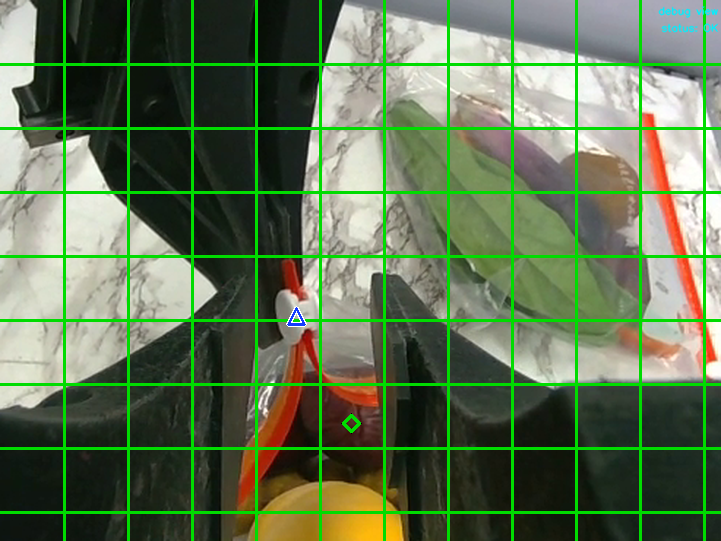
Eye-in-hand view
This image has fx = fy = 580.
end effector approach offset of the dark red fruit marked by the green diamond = 3.6 cm.
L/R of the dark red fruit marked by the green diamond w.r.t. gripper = Right.
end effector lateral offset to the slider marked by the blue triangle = Left by 0.6 cm.
